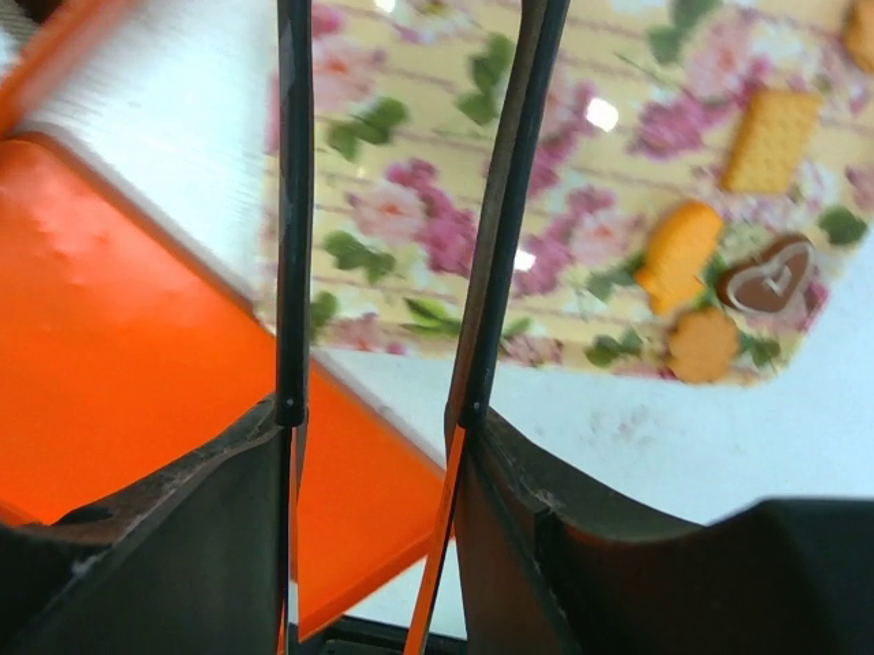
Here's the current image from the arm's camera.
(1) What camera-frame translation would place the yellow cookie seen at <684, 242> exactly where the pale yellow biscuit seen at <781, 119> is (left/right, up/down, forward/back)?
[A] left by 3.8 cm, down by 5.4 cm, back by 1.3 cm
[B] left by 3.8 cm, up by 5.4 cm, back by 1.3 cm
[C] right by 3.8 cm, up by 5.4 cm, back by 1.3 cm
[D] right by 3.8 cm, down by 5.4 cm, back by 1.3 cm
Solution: C
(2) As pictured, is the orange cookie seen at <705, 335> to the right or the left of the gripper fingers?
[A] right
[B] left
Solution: A
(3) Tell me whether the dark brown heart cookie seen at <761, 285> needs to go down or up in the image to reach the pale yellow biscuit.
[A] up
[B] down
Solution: A
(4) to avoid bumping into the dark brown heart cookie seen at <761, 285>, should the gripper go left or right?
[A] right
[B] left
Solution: B
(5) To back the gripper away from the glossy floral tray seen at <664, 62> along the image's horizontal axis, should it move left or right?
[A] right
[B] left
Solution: B
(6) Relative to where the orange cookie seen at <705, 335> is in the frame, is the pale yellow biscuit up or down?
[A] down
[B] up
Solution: B
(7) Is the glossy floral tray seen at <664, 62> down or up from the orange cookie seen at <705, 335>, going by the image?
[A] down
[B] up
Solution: B
